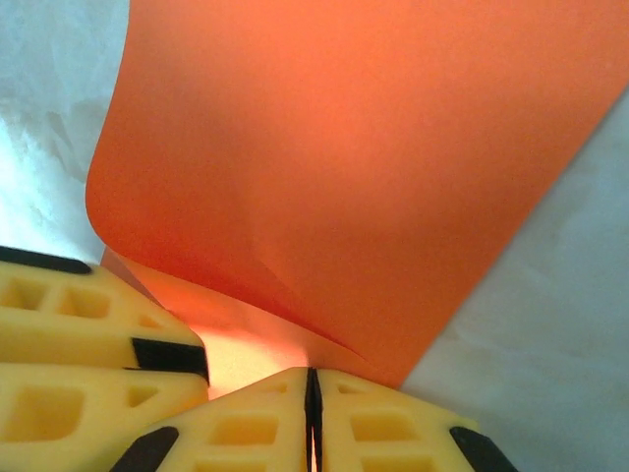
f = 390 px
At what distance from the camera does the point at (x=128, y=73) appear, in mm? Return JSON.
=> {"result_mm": 97}
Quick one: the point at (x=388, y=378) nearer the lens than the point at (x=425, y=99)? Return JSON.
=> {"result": false}
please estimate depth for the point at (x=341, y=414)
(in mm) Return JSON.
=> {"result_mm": 68}
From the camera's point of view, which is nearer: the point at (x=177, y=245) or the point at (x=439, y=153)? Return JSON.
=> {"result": "point at (x=439, y=153)"}
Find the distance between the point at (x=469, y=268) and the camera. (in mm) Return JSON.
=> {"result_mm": 65}
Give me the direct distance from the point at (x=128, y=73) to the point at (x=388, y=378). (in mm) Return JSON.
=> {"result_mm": 96}
